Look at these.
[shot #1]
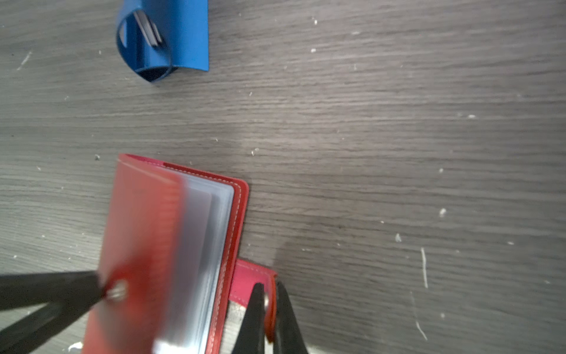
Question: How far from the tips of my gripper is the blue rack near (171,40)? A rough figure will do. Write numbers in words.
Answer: One hundred thirty-four millimetres

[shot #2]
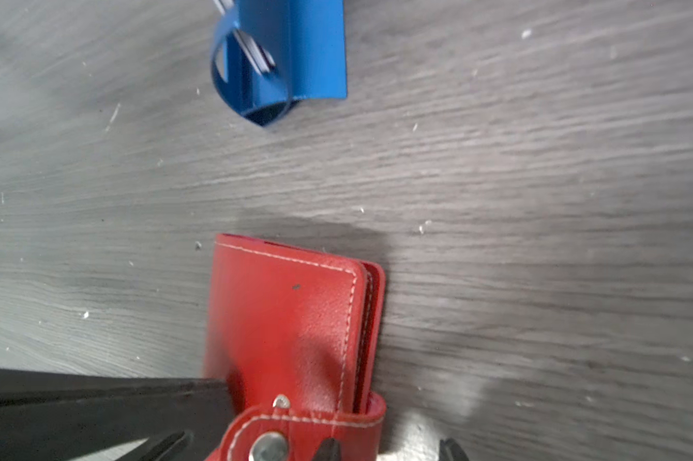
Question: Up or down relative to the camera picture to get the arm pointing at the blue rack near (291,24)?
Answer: Up

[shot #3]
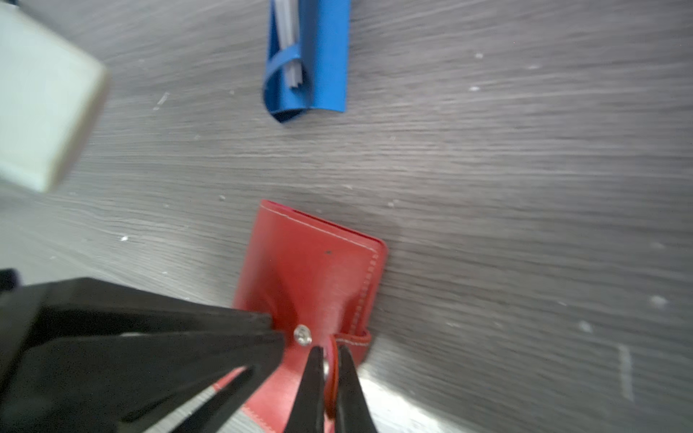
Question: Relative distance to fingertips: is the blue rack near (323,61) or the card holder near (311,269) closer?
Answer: The card holder

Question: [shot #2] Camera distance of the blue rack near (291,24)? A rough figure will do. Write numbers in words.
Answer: One hundred twenty-seven millimetres

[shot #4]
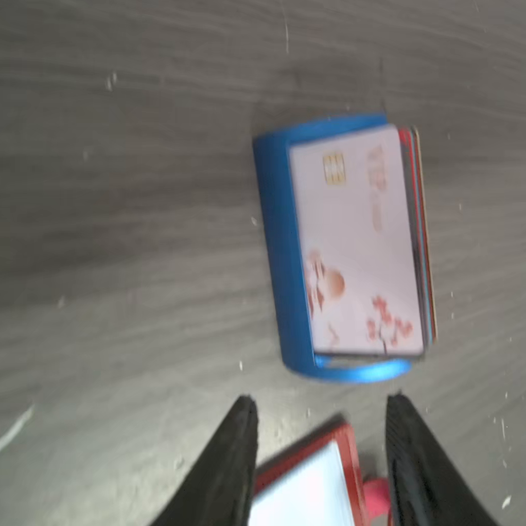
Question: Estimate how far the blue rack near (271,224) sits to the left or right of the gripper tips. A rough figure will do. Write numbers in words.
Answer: Left: eighteen millimetres

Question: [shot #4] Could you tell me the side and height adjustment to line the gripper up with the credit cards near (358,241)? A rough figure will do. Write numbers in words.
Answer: Right: twenty millimetres / up: seventeen millimetres

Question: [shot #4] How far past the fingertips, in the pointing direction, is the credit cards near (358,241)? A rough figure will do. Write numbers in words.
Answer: Sixty-three millimetres

